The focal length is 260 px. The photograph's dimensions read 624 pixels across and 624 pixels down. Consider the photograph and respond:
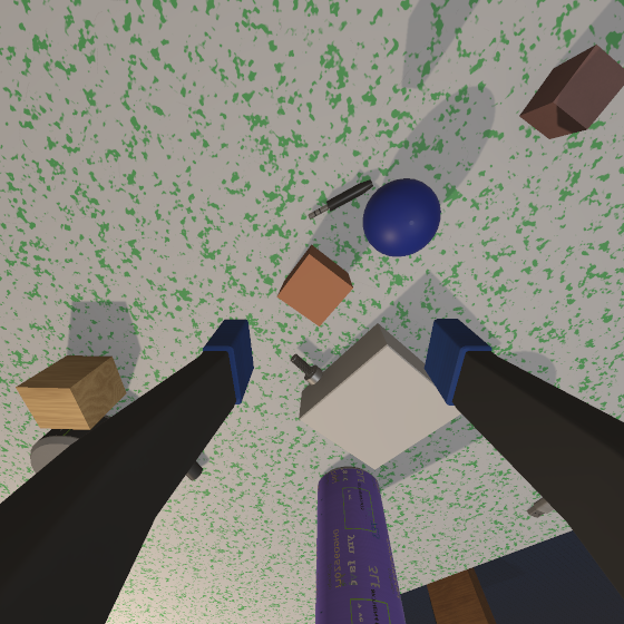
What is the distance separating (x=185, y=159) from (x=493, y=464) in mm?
377

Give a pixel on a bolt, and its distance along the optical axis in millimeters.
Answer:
[310, 370], 211 millimeters

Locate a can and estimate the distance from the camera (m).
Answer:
(354,553), 0.202 m

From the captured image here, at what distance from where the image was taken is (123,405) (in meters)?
0.248

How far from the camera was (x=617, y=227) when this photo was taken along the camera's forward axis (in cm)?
16.7

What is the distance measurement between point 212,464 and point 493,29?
1.300 feet

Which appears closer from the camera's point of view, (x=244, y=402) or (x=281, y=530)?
(x=244, y=402)

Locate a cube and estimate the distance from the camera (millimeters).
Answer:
[315,286], 156 millimeters

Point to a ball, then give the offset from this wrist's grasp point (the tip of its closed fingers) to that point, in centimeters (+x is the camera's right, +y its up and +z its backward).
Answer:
(401, 217), offset (3.4, 6.2, -2.1)

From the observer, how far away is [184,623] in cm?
45.6

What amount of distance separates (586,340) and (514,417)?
0.207 meters

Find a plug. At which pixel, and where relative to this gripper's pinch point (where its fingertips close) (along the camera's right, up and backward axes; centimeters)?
(343, 197), offset (0.8, 8.5, -5.0)

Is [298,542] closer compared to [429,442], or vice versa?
[429,442]

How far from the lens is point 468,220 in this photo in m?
0.169

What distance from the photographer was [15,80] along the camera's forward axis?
0.148 m

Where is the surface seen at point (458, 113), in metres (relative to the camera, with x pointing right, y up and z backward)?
(0.083, 0.113, -0.146)

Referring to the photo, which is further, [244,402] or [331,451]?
[331,451]

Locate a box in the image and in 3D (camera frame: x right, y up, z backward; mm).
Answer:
(376, 400), at (48, -66, -191)

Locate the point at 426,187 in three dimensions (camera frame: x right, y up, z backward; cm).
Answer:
(5.9, 6.4, -13.3)

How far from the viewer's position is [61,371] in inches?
8.07

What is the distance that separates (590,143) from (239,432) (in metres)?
0.338

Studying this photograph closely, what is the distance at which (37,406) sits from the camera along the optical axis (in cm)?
19.5

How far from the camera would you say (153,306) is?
0.668ft
